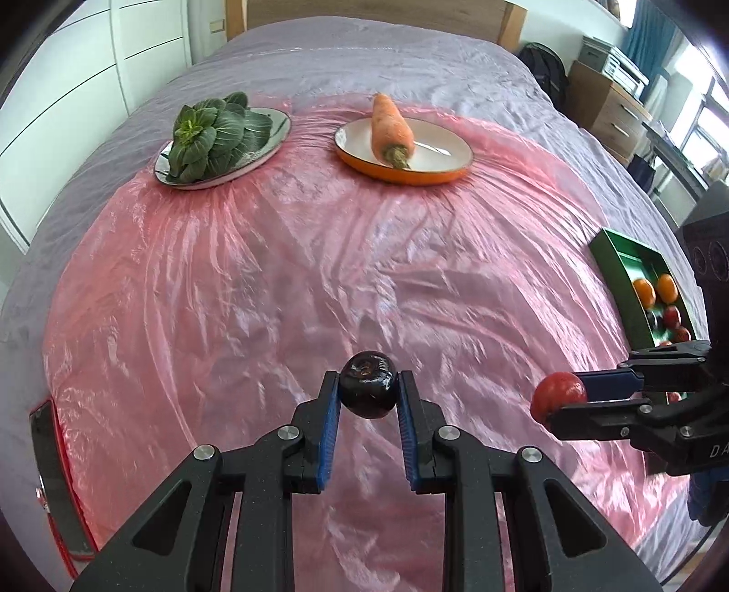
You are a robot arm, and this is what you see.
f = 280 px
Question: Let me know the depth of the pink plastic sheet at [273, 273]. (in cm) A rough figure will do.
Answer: 20 cm.

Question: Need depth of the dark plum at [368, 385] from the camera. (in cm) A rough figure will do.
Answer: 11 cm.

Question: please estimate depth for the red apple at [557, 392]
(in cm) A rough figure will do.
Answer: 11 cm.

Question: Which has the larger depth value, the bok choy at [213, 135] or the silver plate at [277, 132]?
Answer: The silver plate.

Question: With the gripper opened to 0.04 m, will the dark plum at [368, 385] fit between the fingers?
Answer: Yes.

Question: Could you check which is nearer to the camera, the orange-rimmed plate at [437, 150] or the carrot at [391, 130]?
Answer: The carrot.

